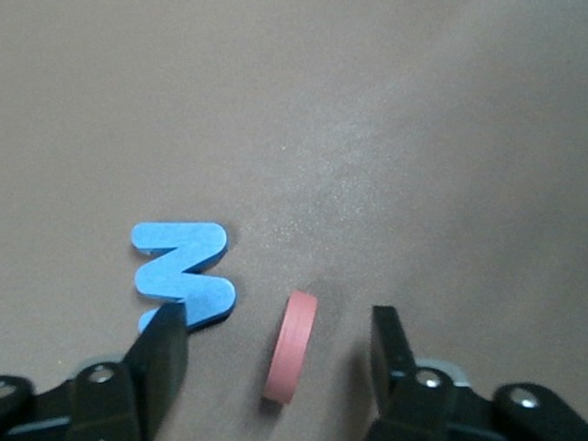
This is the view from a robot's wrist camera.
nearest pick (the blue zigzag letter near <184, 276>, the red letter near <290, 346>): red letter
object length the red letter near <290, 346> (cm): 3.0
